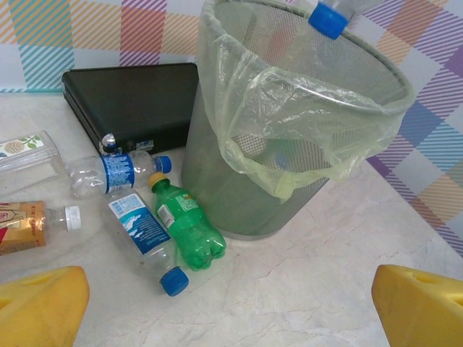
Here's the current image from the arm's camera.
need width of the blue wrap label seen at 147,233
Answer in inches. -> I'd estimate 1.6 inches.
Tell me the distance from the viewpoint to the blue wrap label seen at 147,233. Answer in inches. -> 14.0 inches, roughly.
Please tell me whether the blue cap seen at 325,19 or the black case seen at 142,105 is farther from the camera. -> My answer is the black case.
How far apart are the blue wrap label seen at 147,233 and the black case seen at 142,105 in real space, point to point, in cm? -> roughly 25.3 centimeters
